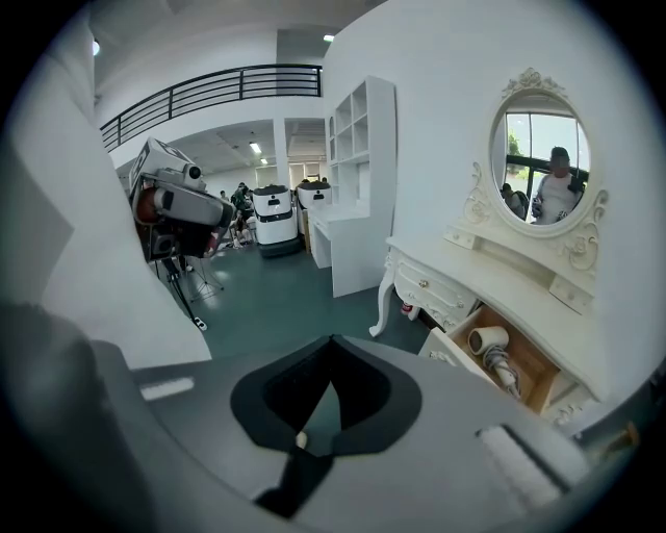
The surface at x=366, y=125 lies at roughly 111 cm from the camera.
From the viewpoint of this photo, the surface at x=229, y=160 is 359 cm away.
Seen from the camera, the surface at x=414, y=145 lies at a depth of 92 cm.
The nearer to the camera, of the surface at x=291, y=253 and the surface at x=400, y=333, is the surface at x=400, y=333.
The depth of the surface at x=206, y=283 is 182 cm.
The straight-line distance between the surface at x=229, y=160 and the surface at x=295, y=229 is 352 cm.
The scene depth at the surface at x=295, y=229 is 249 cm.
